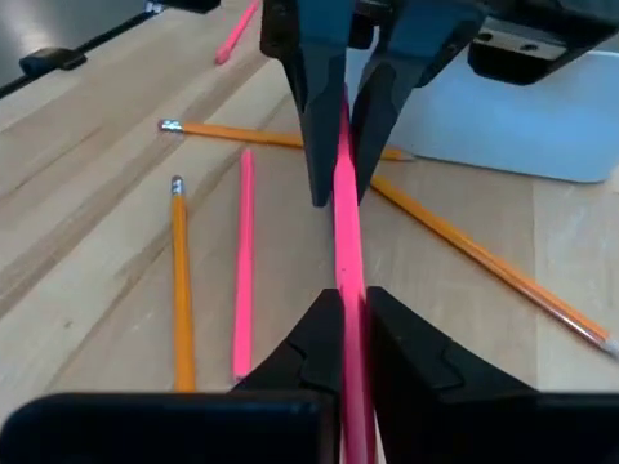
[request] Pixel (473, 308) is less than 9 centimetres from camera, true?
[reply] no
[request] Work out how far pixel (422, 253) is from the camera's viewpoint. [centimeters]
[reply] about 21.9 centimetres
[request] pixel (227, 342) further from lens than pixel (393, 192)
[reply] no
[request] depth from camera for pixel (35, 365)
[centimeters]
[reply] about 17.5 centimetres
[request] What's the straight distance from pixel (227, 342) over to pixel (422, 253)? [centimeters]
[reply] about 10.8 centimetres
